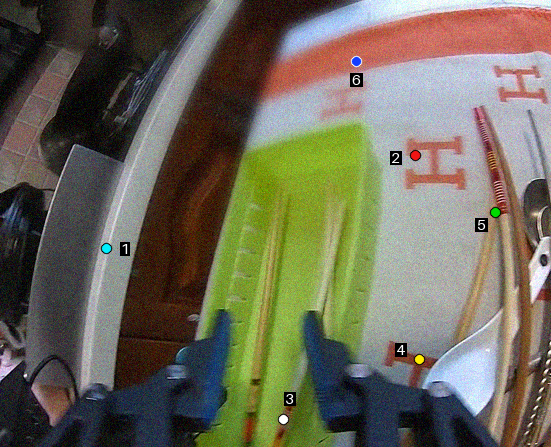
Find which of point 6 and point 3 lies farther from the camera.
Point 6 lies farther out.
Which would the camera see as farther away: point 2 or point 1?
Point 1 lies farther out.
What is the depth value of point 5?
Point 5 sits about 5 in away.
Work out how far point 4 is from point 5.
That's roughly 4 in.
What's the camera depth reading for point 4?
The camera is 5 in from point 4.
